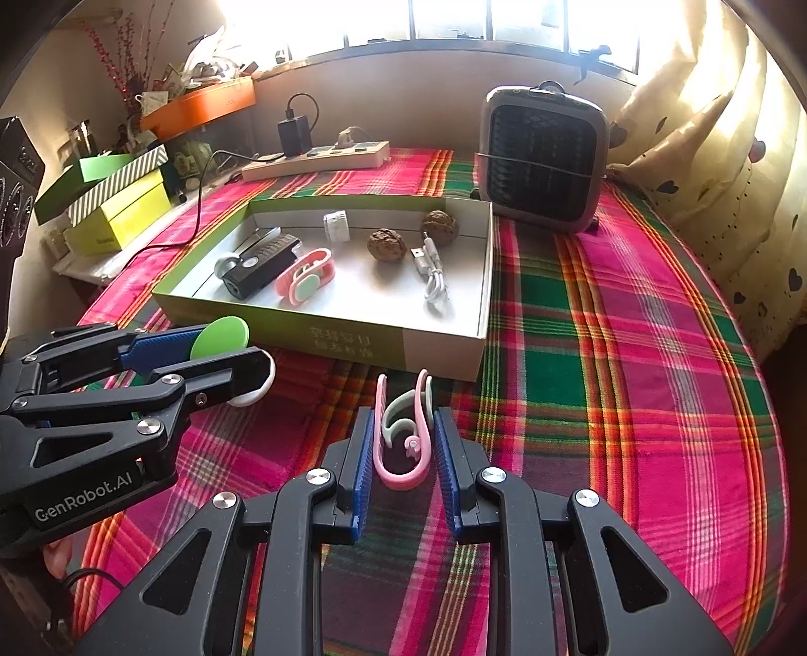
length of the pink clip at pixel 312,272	1.8 inches
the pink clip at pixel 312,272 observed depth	8.0 inches
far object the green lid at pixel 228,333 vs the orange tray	the orange tray
